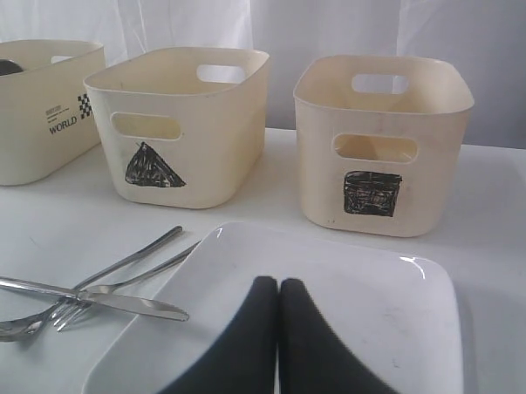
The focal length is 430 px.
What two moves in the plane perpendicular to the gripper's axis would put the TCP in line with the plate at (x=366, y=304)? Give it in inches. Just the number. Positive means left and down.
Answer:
-3.1, 5.7
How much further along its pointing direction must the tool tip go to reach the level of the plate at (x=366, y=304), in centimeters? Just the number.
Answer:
20.6
